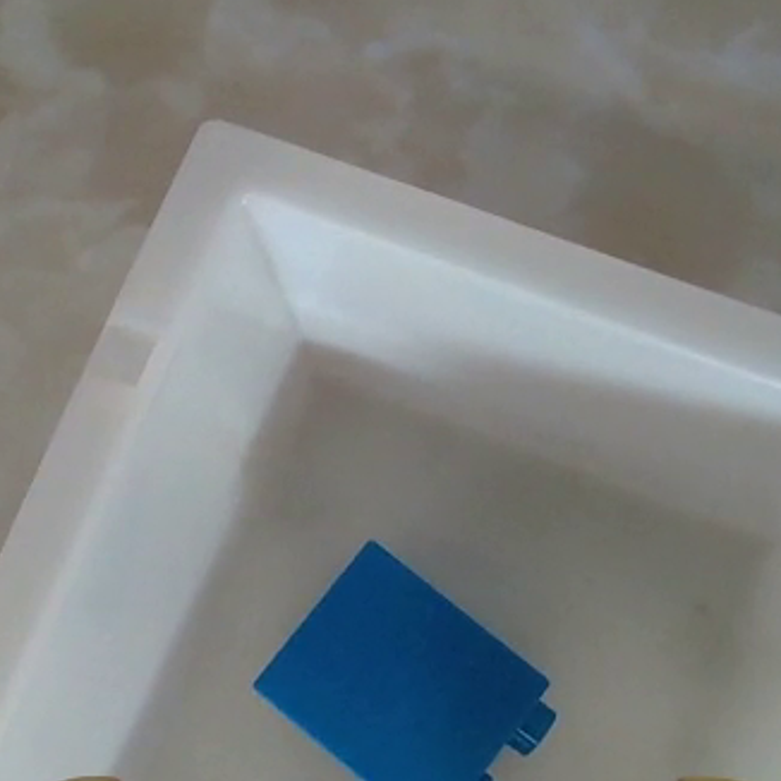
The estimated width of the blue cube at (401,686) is thirty-eight millimetres.
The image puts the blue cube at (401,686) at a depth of one hundred fifty-five millimetres.
